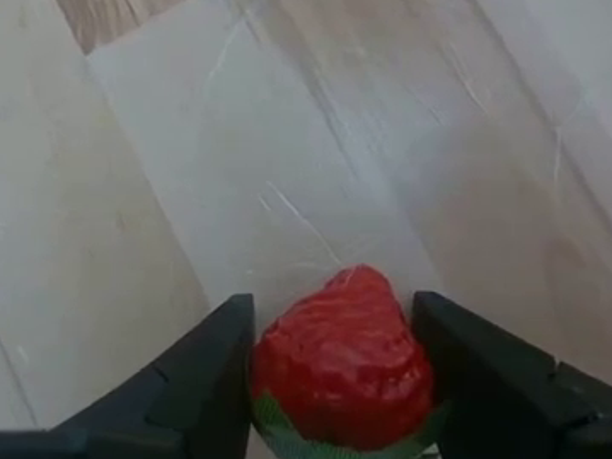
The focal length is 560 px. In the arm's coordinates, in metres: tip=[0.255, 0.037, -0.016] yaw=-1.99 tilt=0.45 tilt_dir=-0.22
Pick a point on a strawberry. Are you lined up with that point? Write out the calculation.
Strawberry: at (341, 367)
Spot straight below the gripper: (336, 312)
Offset right in the picture: about 0.001 m
Offset up in the picture: about -0.006 m
Picture right, in the arm's axes = (cos(yaw), sin(yaw)) = (cos(-1.99), sin(-1.99)) = (-0.407, -0.913)
Picture up, in the arm's axes = (-sin(yaw), cos(yaw)) = (0.913, -0.407)
Move = offset right * picture right + offset up * picture up = 0.001 * (-0.407, -0.913) + (-0.006) * (0.913, -0.407) = (-0.006, 0.002) m
Target = tip + move = (0.255, 0.037) + (-0.006, 0.002) = (0.249, 0.039) m
Distance to move = sqrt((-0.006)^2 + 0.002^2) = 0.006 m
Lined up (within 0.02 m)? 0.006 < 0.02, so yes
